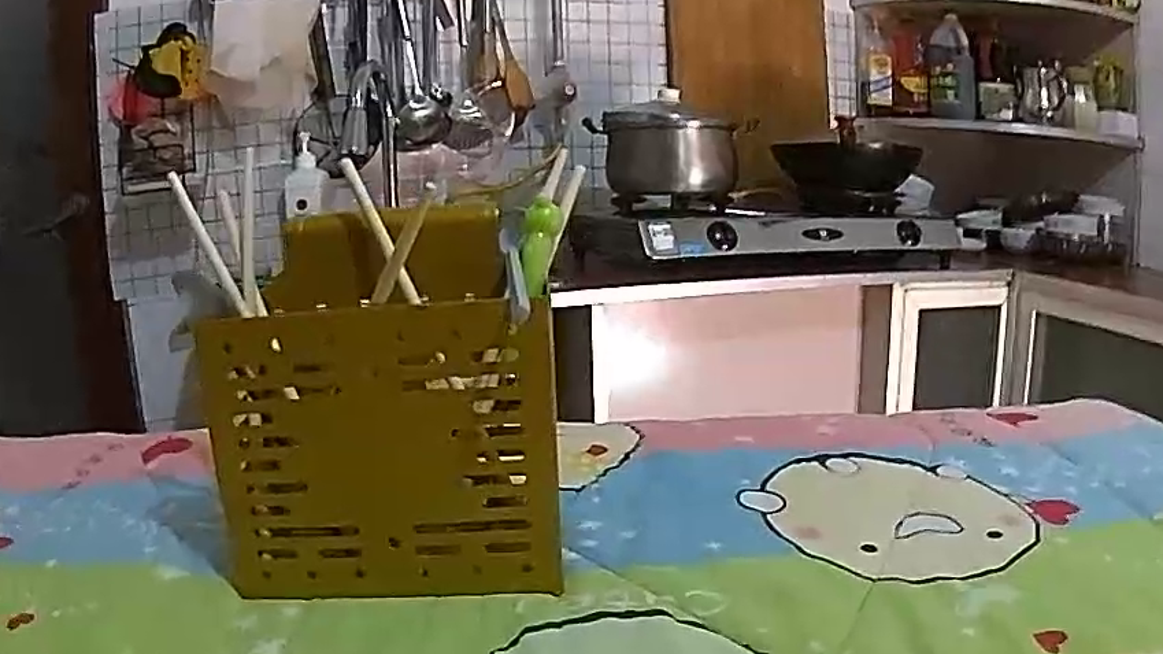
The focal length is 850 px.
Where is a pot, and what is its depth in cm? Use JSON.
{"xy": [665, 147], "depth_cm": 141.3}
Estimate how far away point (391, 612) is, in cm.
34.7
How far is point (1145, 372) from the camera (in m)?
1.255
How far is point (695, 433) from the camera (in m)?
0.522
